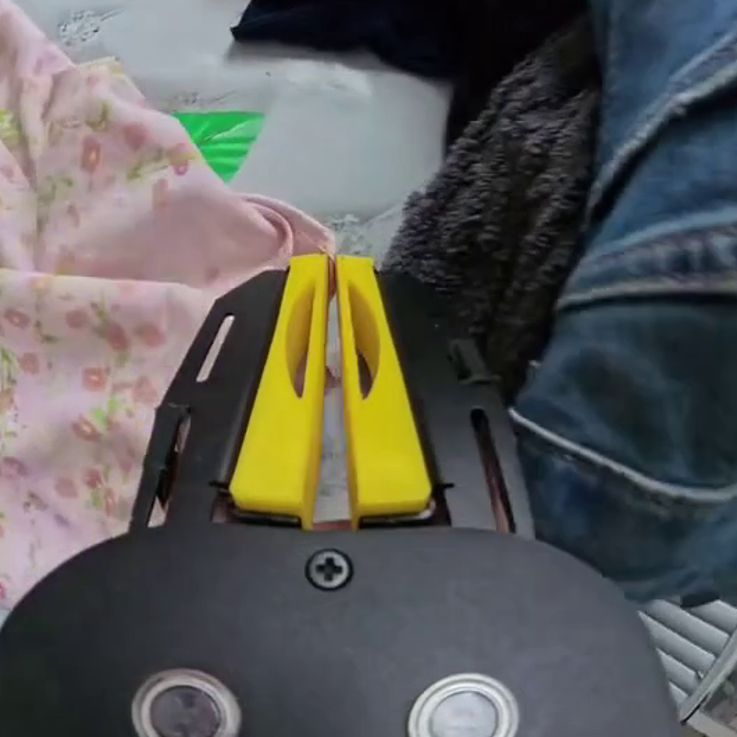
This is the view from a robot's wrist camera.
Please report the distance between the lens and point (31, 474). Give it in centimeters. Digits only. 16.9
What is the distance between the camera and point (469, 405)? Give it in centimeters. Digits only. 7.9
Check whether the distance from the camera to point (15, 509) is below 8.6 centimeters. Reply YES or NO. NO
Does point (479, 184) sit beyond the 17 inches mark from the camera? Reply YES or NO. NO
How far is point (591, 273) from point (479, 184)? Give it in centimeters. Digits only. 11.2
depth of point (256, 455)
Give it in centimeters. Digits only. 6.9
